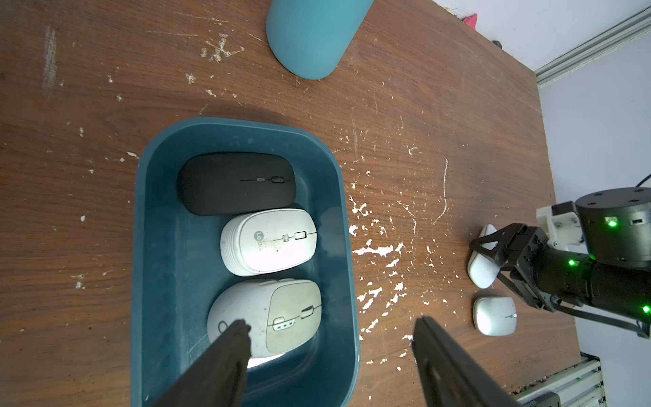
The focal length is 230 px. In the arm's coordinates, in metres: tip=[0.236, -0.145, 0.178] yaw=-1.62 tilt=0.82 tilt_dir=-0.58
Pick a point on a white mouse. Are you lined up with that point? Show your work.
White mouse: pixel (268, 240)
Going straight down, the gripper lands at: (261, 289)
Error right in the image ≈ 0.004 m
Error up in the image ≈ 0.040 m
Image right, in the arm's axes = (cos(yaw), sin(yaw)) = (cos(-1.62), sin(-1.62)) = (-0.049, -0.999)
Image up, in the arm's axes = (-sin(yaw), cos(yaw)) = (0.999, -0.049)
Move = error right × image right + error up × image up = 0.004 × (-0.049, -0.999) + 0.040 × (0.999, -0.049) = (0.040, -0.006) m
Target = tip + move = (0.236, -0.145) + (0.040, -0.006) = (0.276, -0.151) m
Distance to move = √(0.040² + (-0.006)²) = 0.040 m
Lined up (within 0.02 m)? 0.040 ≥ 0.02, so no
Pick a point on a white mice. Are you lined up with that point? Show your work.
White mice: pixel (496, 317)
Going straight down, the gripper lands at: (261, 289)
Error right in the image ≈ 0.382 m
Error up in the image ≈ -0.066 m
Image right, in the arm's axes = (cos(yaw), sin(yaw)) = (cos(-1.62), sin(-1.62)) = (-0.049, -0.999)
Image up, in the arm's axes = (-sin(yaw), cos(yaw)) = (0.999, -0.049)
Move = error right × image right + error up × image up = 0.382 × (-0.049, -0.999) + (-0.066) × (0.999, -0.049) = (-0.085, -0.378) m
Target = tip + move = (0.236, -0.145) + (-0.085, -0.378) = (0.151, -0.523) m
Distance to move = √((-0.085)² + (-0.378)²) = 0.387 m
Lined up (within 0.02 m)? 0.387 ≥ 0.02, so no
